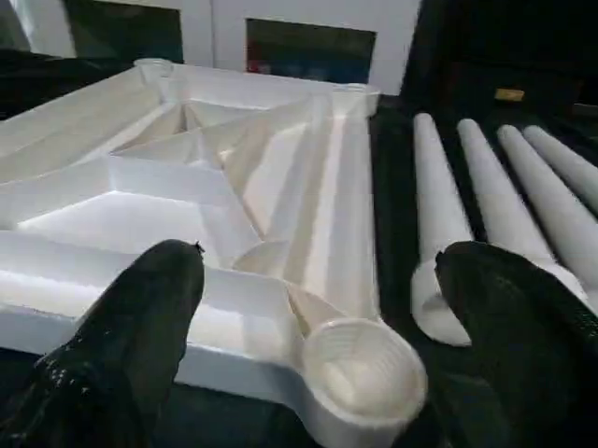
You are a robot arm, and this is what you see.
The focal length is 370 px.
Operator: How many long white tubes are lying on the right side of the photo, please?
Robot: There are four long white tubes on the right.
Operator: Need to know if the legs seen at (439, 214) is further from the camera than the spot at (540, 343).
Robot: Yes
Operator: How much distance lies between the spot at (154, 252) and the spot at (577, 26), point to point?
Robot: Approx. 91.0 cm
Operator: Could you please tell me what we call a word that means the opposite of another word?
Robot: An antonym.
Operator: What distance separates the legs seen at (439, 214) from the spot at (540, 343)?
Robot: Approx. 25.5 cm
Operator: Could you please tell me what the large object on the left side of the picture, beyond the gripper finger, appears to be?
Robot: It appears to be the underside of a white plastic tabletop with raised ribs.
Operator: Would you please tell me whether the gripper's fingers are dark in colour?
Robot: Yes, they are dark.
